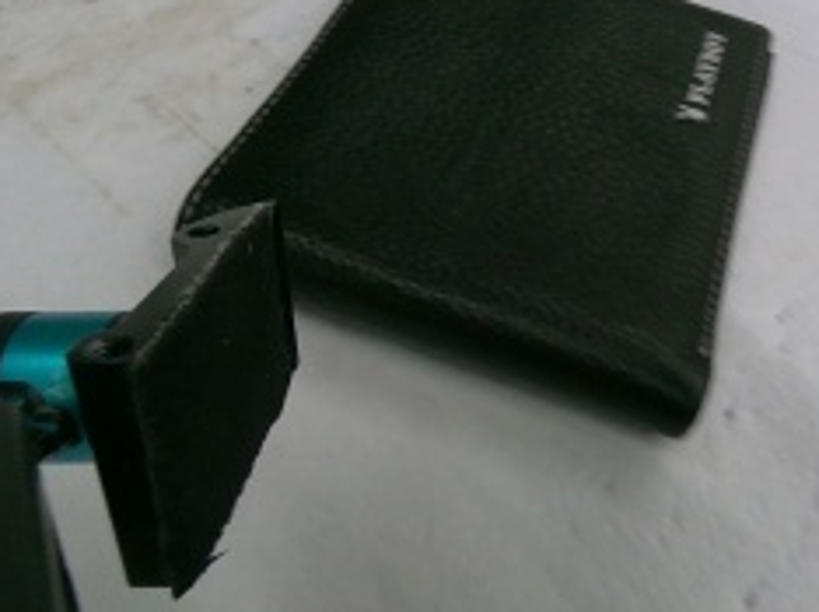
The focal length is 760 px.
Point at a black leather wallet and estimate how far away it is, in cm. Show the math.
Location: (495, 141)
Opposite edges: (297, 67), (731, 235)
Apparent size = √((731 − 297)² + (235 − 67)²) = 465 px
Actual size ≈ 9.4 cm
Distance = focal length × actual size ÷ apparent size = 760 × 9.4 ÷ 465 = 15.4 cm
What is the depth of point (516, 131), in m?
0.153
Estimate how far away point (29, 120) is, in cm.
16.0
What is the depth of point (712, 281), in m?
0.139
